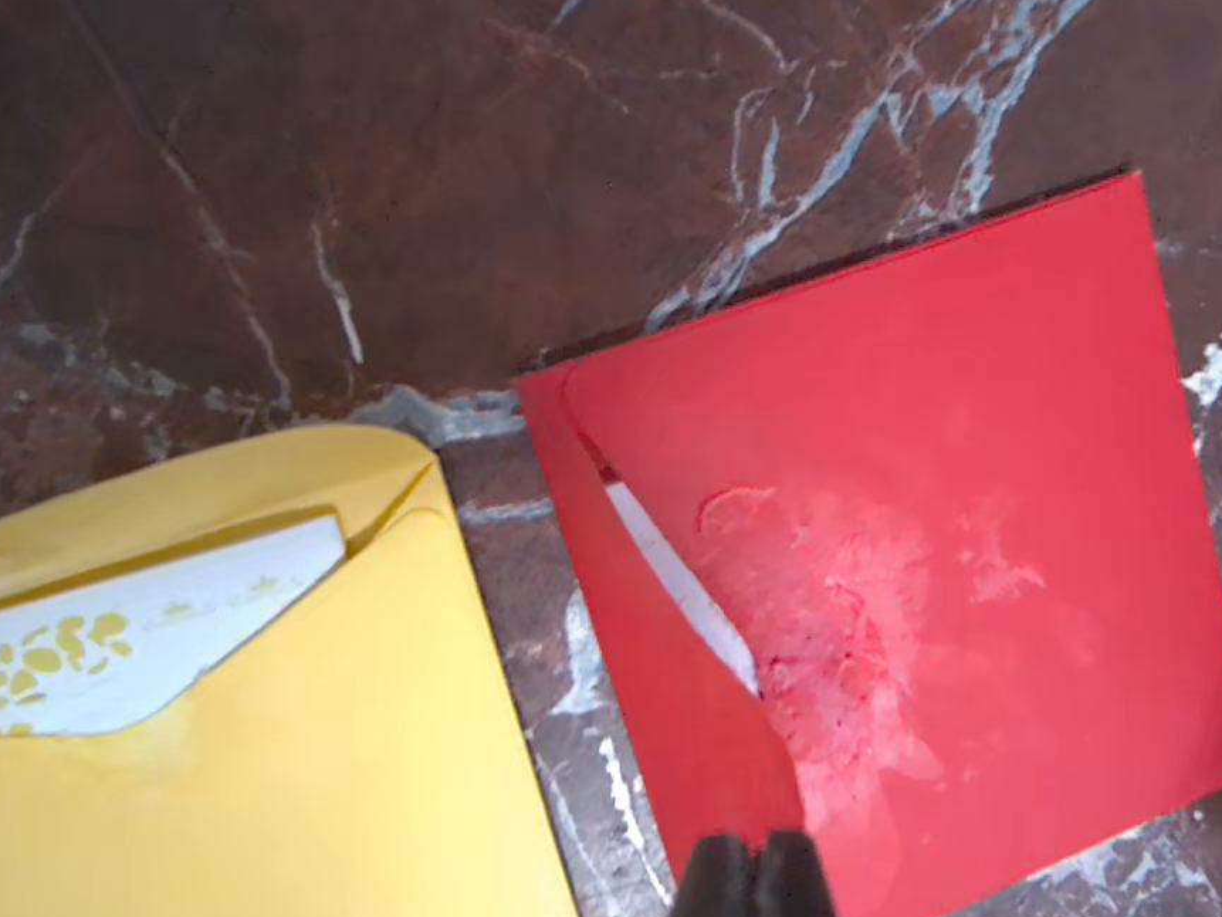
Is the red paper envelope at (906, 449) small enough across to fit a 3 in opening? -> No.
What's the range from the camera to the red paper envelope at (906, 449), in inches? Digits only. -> 6.4
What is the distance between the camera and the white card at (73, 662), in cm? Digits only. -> 14.0
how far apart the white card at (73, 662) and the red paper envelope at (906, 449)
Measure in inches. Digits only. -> 5.1
